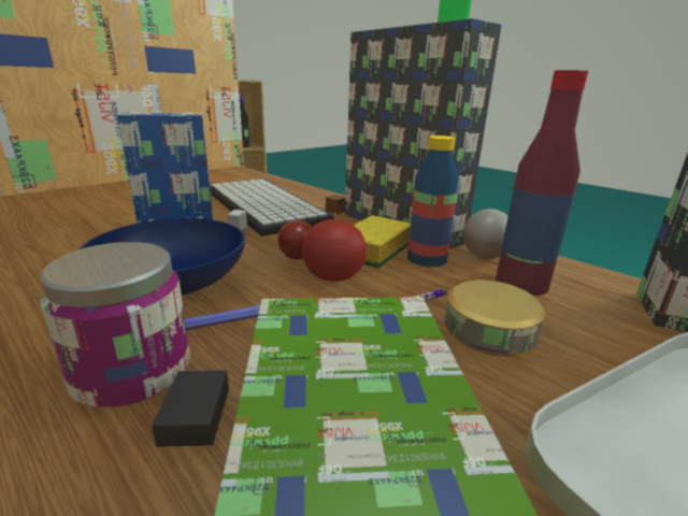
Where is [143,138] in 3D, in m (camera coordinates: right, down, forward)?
(-0.234, -0.140, 0.467)

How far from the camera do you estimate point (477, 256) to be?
0.54m

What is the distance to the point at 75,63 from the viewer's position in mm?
770

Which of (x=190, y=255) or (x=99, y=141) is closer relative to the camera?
(x=190, y=255)

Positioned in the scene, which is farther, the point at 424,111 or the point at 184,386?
the point at 424,111

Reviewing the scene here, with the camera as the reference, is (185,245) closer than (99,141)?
Yes

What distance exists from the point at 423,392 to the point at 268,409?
97 millimetres

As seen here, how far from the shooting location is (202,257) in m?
0.50

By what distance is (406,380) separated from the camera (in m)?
0.27

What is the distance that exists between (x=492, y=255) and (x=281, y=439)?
391 millimetres

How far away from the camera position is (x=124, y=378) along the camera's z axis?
0.27 meters

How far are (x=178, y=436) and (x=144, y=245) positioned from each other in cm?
14.2

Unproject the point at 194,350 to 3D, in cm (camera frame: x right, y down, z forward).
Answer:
(-12.8, 7.9, 34.1)

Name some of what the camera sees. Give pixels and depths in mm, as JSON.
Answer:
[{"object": "jar", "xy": [115, 321], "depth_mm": 251}, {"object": "bottle", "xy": [433, 204], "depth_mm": 482}, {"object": "block", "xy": [191, 410], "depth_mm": 256}, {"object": "box", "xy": [167, 165], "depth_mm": 486}]

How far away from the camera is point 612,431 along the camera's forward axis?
27.0 centimetres

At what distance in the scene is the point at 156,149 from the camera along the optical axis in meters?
0.48

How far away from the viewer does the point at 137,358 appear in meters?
0.27
